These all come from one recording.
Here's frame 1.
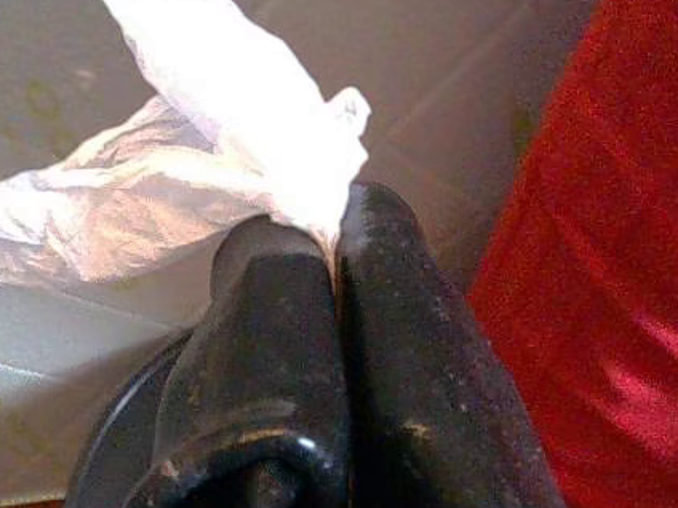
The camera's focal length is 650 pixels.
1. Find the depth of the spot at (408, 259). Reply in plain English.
7.3 cm, roughly.
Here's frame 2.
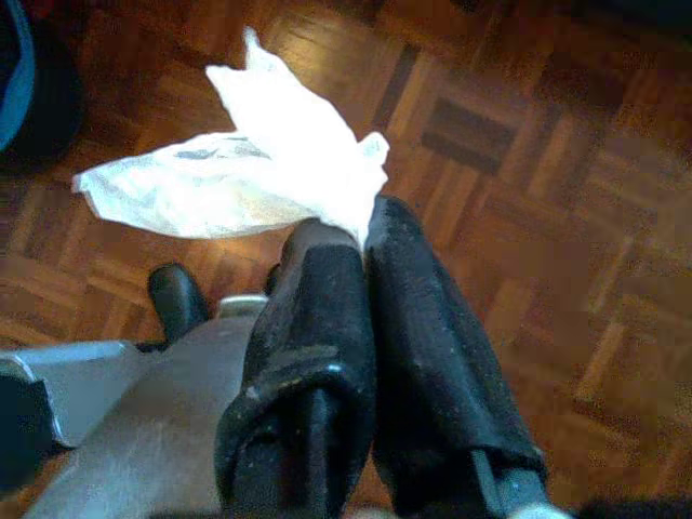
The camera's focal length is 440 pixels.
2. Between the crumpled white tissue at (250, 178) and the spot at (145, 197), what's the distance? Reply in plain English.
That's roughly 3.0 cm.
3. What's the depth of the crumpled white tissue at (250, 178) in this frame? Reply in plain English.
About 8.9 cm.
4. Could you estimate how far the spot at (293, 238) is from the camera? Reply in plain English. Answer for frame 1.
Maybe 7.8 cm.
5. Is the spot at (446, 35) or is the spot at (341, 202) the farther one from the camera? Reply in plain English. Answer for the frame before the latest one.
My answer is the spot at (446, 35).
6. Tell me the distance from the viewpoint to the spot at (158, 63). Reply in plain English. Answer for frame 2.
The spot at (158, 63) sits about 63.3 cm away.
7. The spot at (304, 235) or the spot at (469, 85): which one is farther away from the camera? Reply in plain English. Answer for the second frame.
Looks like the spot at (469, 85).
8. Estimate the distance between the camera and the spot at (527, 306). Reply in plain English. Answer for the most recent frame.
It's about 68.4 cm away.
